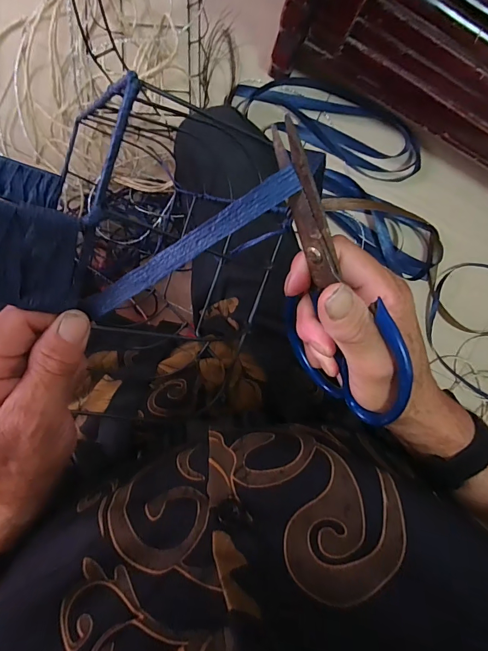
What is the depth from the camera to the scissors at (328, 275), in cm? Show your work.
Opposite edges: (272, 130), (408, 402)
Real size parallel to the image plane: about 16.5 cm
Size in pixels = sqrt((408 - 272)^2 + (402 - 130)^2) = 304 px
Focal length: about 370 px
Depth = focal length * real size / size in pixels = 370 * 16.5 / 304 = 20.1 cm
